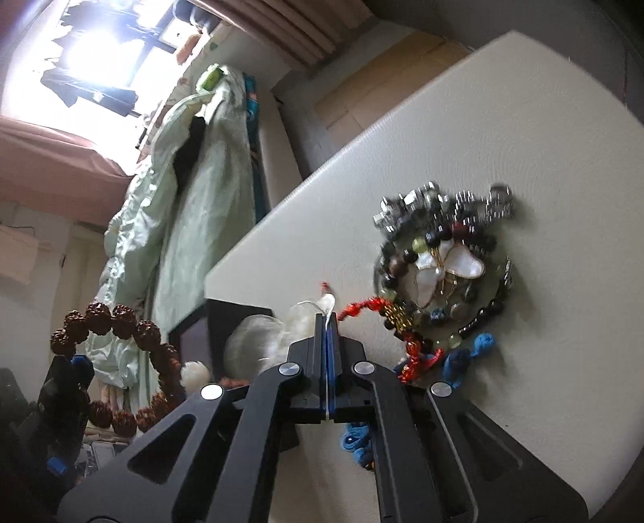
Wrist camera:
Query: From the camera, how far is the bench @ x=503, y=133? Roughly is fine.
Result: 0.10 m.
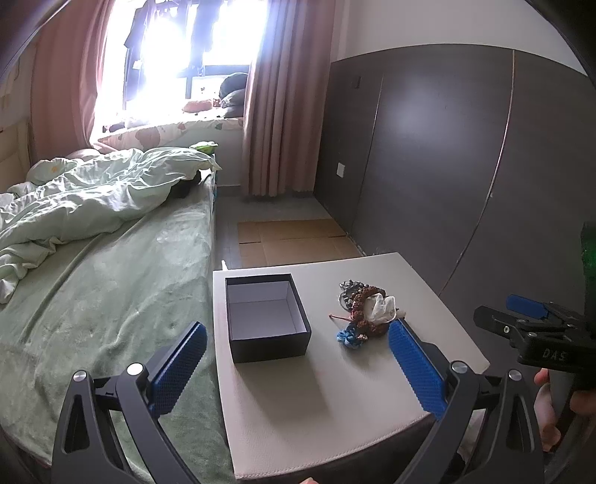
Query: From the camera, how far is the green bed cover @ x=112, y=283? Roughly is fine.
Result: 0.35 m.
